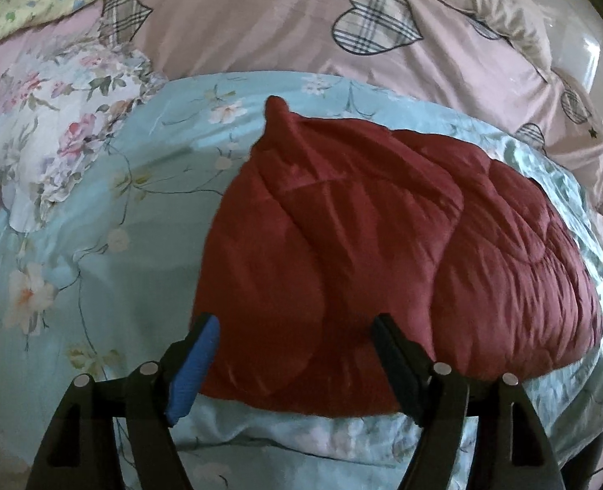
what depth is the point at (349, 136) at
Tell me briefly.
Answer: In camera coordinates, the point at (349, 136) has a depth of 9 in.
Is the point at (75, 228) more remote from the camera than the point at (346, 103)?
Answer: No
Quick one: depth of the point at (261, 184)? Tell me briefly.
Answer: Along the camera's viewing axis, the point at (261, 184) is 8 in out.
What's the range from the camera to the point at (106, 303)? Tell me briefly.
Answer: In this image, the depth of the point at (106, 303) is roughly 8 in.
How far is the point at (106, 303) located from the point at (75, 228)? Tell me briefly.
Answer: Measured point to point, the point at (106, 303) and the point at (75, 228) are 6 in apart.
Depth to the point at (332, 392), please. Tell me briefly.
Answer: In camera coordinates, the point at (332, 392) has a depth of 5 in.
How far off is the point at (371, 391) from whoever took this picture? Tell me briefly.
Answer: The distance between the lens and the point at (371, 391) is 5 in.
